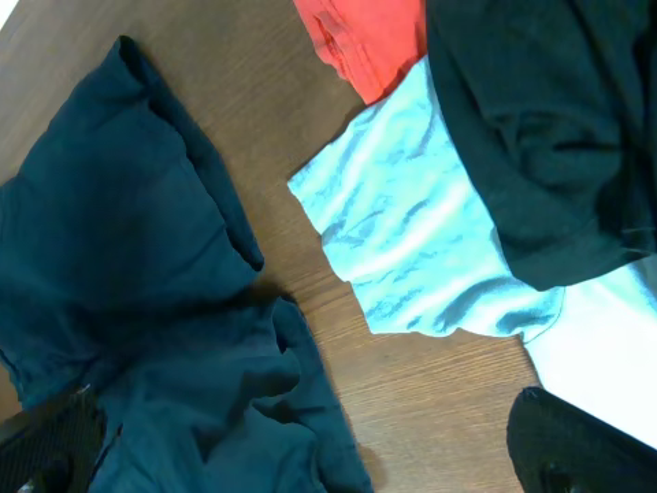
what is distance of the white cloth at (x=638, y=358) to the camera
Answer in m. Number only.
0.254

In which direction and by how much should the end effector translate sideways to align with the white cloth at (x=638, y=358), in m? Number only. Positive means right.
+0.192

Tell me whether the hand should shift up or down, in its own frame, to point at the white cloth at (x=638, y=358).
down

